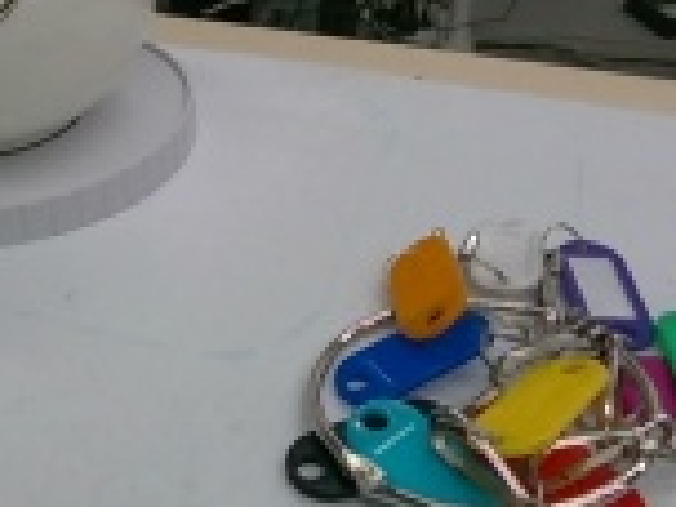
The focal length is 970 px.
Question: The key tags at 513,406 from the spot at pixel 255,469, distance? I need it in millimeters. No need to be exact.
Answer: Approx. 64 millimeters.

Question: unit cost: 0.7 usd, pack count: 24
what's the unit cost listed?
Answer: the unit cost listed is 0.7 usd.

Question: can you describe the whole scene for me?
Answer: a bunch of colorful plastic tags on a metal ring sits at the lower right of a white surface. at the upper left there's part of a rounded whitish object on a round pale base. past the light tan edge at the back it's dark, with what look like some cables.

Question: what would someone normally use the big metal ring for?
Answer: it's normally used to hold keys or tags together so they don't get lost.

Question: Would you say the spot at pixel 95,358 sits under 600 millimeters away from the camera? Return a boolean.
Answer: True

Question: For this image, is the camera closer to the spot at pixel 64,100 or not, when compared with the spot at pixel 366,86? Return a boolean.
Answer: True

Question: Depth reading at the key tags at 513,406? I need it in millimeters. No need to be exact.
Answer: Approx. 246 millimeters.

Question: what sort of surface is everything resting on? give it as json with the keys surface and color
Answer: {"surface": "flat tabletop", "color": "white"}

